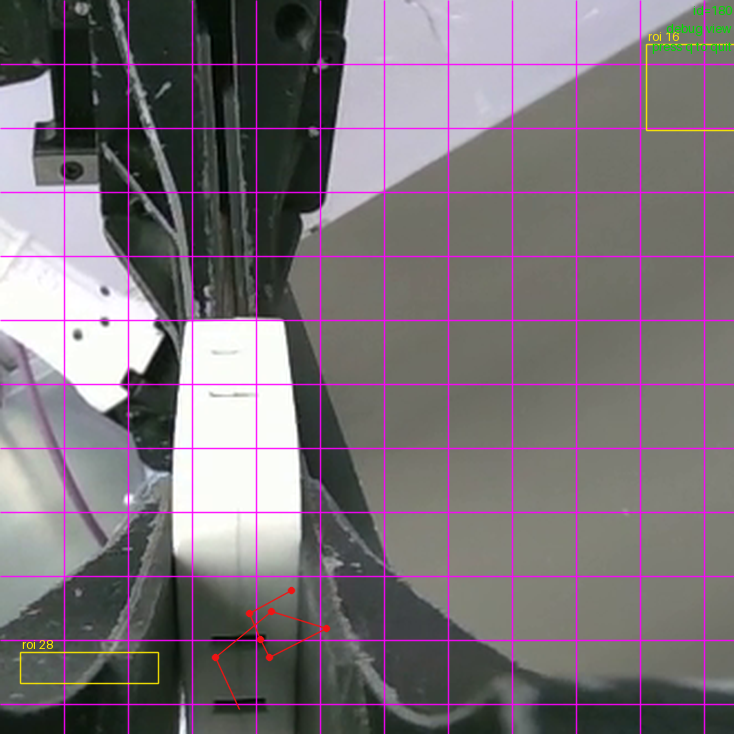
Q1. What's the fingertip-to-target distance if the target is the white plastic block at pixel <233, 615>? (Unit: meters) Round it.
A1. About 0.03 m.

